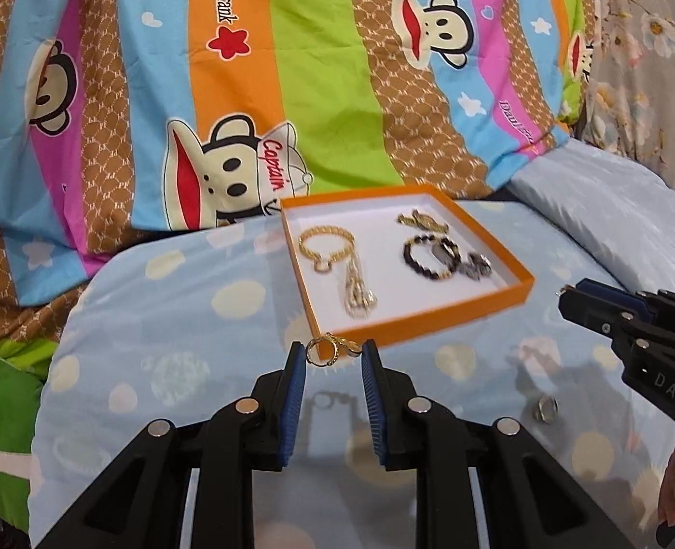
**Between the point at (x=229, y=446) and the point at (x=351, y=218), which is nearer the lens?**
point at (x=229, y=446)

**Need depth of the point at (x=406, y=98) from the camera. (in centimetres)**
42

**What's the depth to the point at (x=143, y=333), in centimetres?**
22

**Which is closer to where the photo was taken from, the point at (x=186, y=139) or the point at (x=291, y=148)?**
point at (x=186, y=139)

**Say how far the point at (x=351, y=218) is from the point at (x=406, y=98). (in centimetres)**
25

**Estimate, in the real 3D scene, the distance from the point at (x=229, y=446) to the point at (x=291, y=148). (in centimetres)**
40

**the depth at the point at (x=544, y=156), in centimetres?**
49

